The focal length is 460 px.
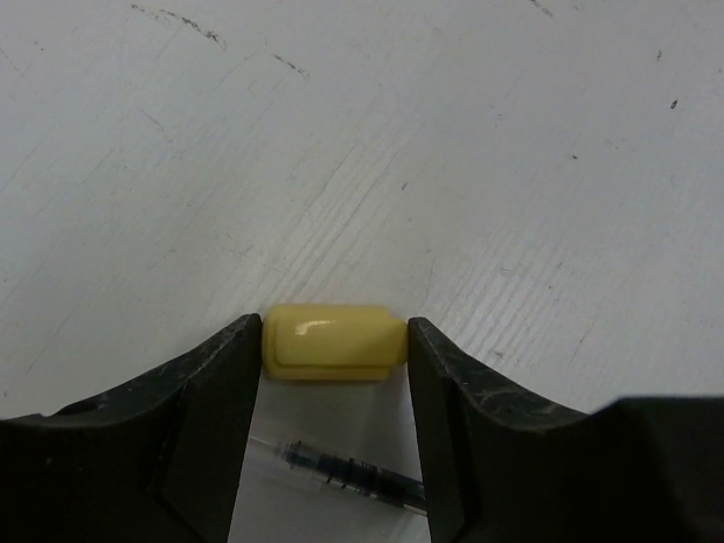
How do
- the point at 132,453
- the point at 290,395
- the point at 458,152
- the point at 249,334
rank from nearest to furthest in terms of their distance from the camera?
the point at 132,453, the point at 249,334, the point at 290,395, the point at 458,152

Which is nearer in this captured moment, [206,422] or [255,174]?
[206,422]

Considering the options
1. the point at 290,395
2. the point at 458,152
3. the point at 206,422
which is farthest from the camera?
the point at 458,152

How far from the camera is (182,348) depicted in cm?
14.8

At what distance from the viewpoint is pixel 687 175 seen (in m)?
0.18

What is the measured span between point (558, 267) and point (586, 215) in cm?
2.4

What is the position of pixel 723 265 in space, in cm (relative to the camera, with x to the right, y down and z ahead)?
(14.1, -0.2, 18.1)

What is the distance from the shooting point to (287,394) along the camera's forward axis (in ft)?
0.49

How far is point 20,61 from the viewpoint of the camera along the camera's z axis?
0.15m

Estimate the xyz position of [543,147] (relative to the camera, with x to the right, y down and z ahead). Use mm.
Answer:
(70, -47, 177)

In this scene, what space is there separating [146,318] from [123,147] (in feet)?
0.19

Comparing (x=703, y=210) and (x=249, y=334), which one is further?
(x=703, y=210)

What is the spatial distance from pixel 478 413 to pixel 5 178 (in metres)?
0.17

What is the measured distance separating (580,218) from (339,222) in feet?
0.30

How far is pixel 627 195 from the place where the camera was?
179 mm

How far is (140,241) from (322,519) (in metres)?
0.11

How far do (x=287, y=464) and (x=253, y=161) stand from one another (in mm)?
102

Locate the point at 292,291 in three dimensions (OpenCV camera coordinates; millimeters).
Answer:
(-24, 7, 155)

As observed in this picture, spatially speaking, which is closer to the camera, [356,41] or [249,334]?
[249,334]

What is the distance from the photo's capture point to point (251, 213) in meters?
0.16

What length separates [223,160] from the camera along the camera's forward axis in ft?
0.52

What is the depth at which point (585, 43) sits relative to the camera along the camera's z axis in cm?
18.7

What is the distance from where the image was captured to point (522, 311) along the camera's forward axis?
6.55 inches
